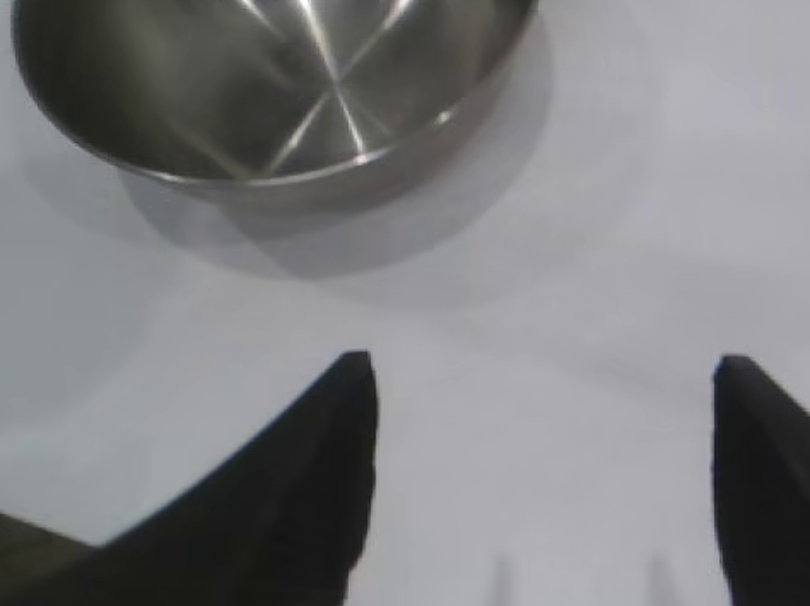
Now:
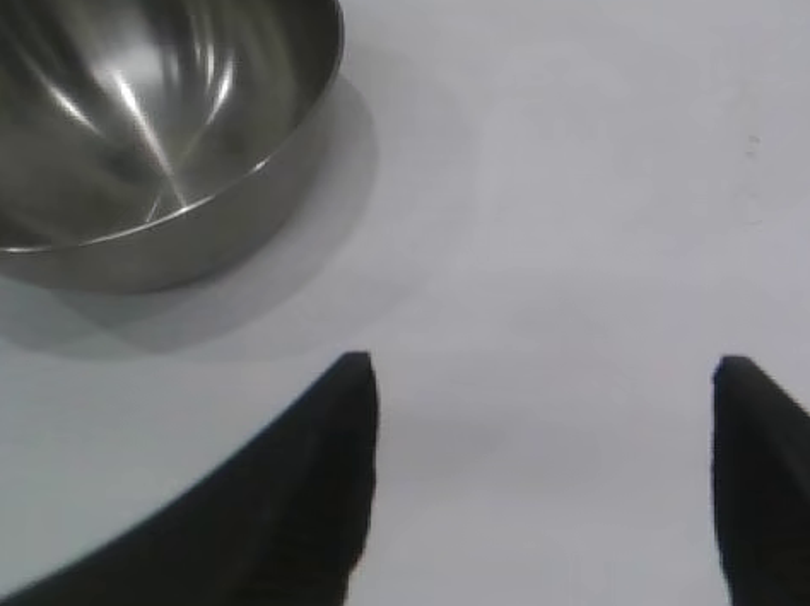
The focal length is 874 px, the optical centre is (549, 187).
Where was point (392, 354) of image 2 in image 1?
[535, 335]
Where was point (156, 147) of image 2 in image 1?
[323, 46]
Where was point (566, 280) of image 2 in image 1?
[737, 290]
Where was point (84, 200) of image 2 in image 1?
[246, 92]
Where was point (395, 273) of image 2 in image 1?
[551, 241]
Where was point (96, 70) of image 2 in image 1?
out of view
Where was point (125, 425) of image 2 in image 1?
[260, 353]
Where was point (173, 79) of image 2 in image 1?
out of view
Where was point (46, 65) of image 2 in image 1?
out of view
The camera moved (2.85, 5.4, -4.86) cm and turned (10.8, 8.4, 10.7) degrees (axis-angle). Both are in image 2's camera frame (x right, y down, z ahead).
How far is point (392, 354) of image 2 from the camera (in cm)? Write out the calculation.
Match in image 1: (535, 335)
Lens distortion: small
Without the rotation = (535, 335) rotated by (-10.8, -8.4, -10.7) degrees = (448, 527)
Parallax in y = 527 - 354 = 173 px
Pixels from centre = 527 - 187 = 340 px
Depth = (focal length × move down - pixels from centre × move ahead) / parallax = (874 × 5.4 - 340 × (-4.86)) / 173 = (4719.6 - (-1652.4)) / 173 = 6372 / 173 = 36.8 cm
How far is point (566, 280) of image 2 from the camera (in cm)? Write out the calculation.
Match in image 1: (737, 290)
Lens distortion: small
Without the rotation = (737, 290) rotated by (-10.8, -8.4, -10.7) degrees = (642, 432)
Parallax in y = 432 - 280 = 152 px
Pixels from centre = 432 - 187 = 245 px
Depth = (focal length × move down - pixels from centre × move ahead) / parallax = (874 × 5.4 - 245 × (-4.86)) / 152 = (4719.6 - (-1190.7)) / 152 = 5910.3 / 152 = 38.9 cm
